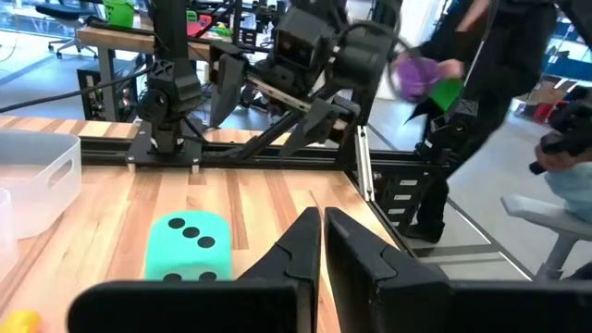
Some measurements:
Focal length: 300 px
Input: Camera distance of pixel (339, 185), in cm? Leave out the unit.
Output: 60.3
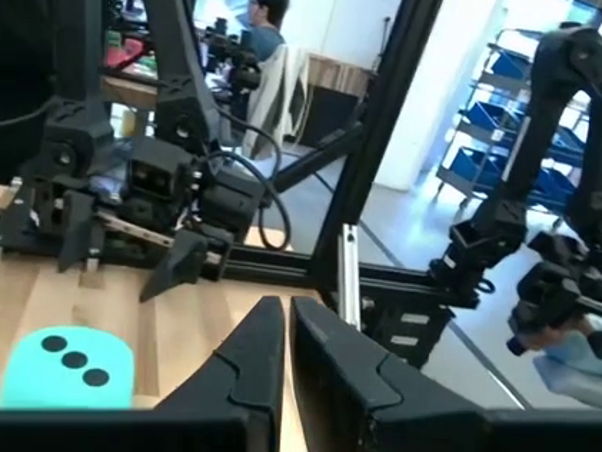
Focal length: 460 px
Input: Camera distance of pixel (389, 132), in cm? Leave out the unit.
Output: 58.6
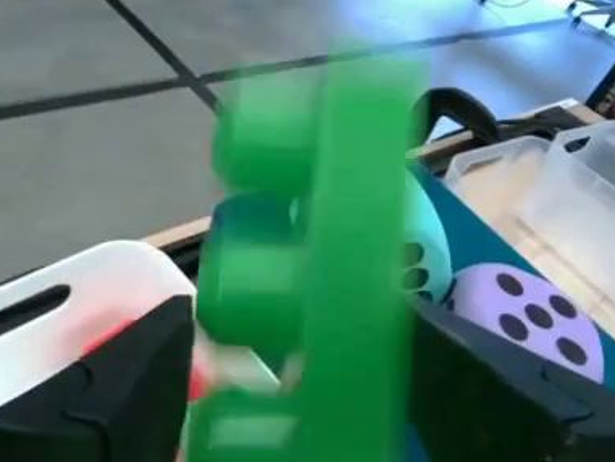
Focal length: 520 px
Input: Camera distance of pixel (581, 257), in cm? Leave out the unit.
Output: 48.9
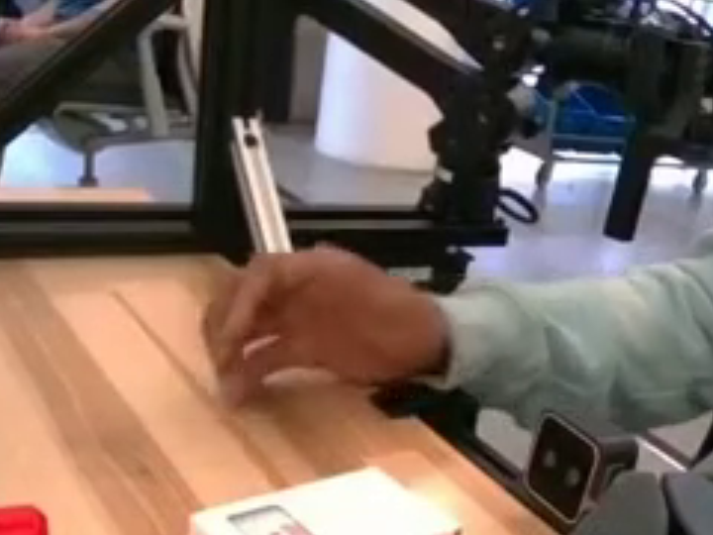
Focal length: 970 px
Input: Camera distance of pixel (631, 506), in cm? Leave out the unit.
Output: 8.8
